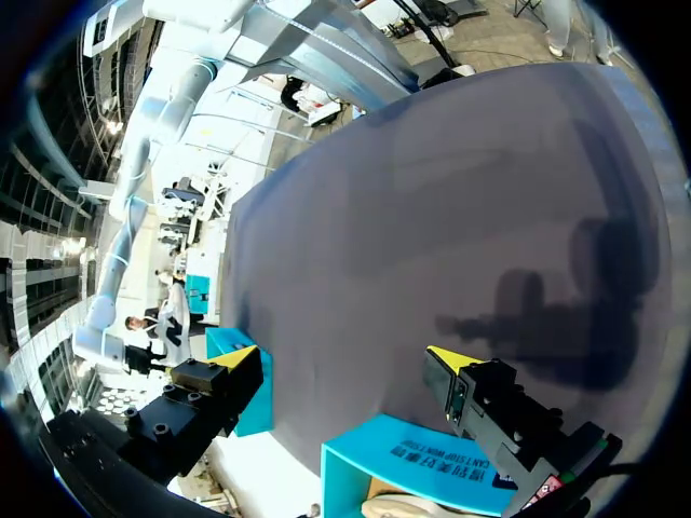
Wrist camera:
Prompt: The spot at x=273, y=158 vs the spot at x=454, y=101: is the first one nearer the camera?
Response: Nope.

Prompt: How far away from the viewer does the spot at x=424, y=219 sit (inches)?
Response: 13.7 inches.

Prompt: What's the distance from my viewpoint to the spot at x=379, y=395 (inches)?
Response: 14.2 inches.

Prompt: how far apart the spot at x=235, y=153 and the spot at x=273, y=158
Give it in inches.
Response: 69.7 inches.

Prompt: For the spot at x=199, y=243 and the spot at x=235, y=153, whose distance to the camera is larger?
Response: The spot at x=199, y=243.

